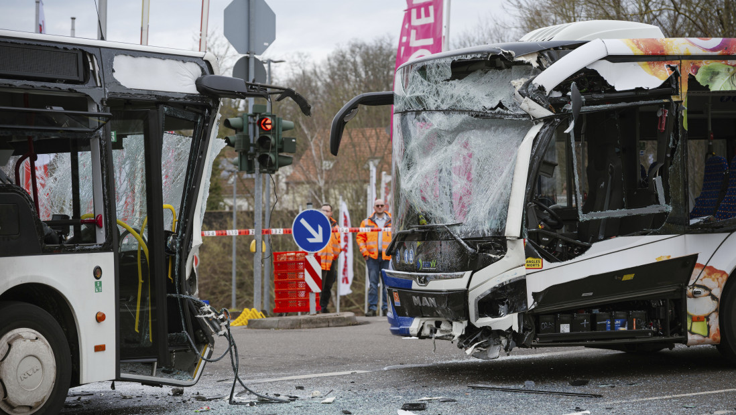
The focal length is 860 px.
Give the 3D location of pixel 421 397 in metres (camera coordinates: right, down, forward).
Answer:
(0.45, 1.60, 7.26)

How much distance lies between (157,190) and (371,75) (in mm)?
33164

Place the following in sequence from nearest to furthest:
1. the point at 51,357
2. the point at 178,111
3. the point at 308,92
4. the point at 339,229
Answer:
the point at 51,357, the point at 178,111, the point at 339,229, the point at 308,92

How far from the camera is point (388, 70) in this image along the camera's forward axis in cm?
4022

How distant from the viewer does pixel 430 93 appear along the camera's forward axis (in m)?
8.39

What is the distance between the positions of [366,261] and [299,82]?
23.2 m

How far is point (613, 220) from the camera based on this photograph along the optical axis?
8125mm

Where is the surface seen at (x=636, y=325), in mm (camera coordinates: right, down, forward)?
(2548, 1123, 8188)

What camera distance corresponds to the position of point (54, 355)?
5953mm

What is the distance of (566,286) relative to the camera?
25.8ft

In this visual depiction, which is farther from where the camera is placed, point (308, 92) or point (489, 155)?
point (308, 92)

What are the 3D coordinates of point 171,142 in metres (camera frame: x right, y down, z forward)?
(-1.64, -0.54, 7.19)

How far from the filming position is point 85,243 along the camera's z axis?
6.26 meters

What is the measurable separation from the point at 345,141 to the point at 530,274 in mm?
25408

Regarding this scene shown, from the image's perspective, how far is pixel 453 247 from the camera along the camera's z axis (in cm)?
805

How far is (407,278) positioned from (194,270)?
2247 millimetres

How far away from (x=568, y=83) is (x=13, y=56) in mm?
4653

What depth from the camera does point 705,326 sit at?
8.33 metres

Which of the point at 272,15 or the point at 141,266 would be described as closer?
the point at 141,266

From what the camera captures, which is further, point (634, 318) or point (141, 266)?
point (634, 318)

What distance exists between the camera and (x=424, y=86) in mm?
8453

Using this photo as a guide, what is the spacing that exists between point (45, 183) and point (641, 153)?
5.56 m

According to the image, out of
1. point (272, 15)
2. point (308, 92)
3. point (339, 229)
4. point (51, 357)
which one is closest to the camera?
point (51, 357)
